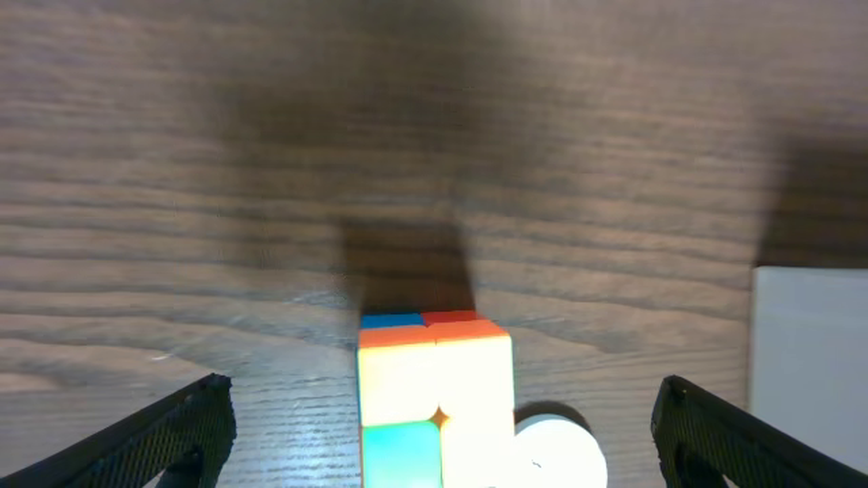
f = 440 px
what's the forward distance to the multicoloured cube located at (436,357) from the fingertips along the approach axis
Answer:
About 1.5 inches.
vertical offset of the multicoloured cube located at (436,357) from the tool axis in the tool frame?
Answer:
Down 0.8 inches.
